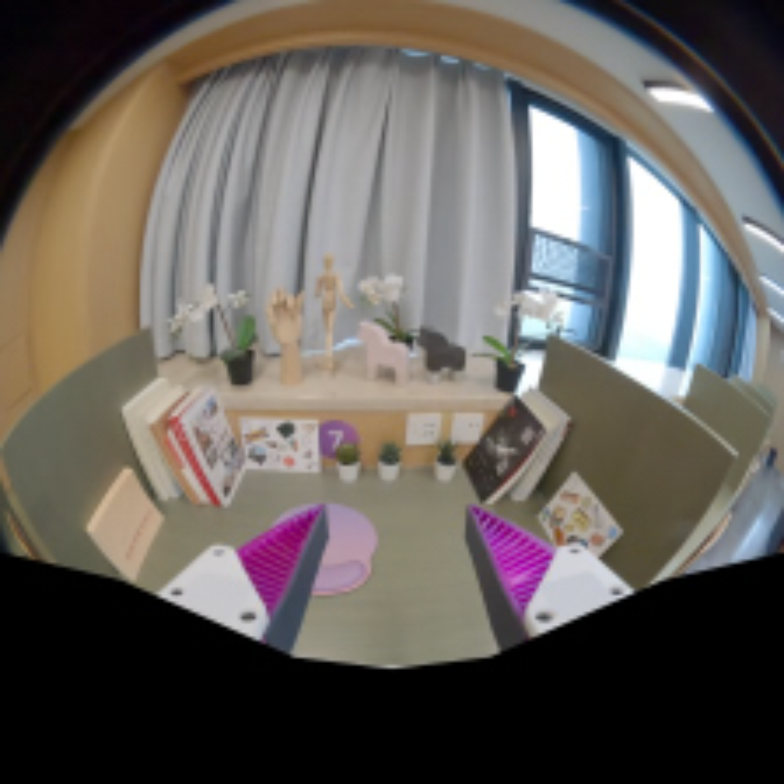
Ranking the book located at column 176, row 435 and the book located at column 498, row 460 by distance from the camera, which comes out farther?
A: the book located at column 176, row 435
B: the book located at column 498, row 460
B
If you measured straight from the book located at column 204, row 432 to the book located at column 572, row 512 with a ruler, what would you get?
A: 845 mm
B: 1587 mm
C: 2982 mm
A
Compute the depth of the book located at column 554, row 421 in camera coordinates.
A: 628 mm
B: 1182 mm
A
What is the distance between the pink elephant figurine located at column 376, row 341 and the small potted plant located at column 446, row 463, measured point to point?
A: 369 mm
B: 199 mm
A
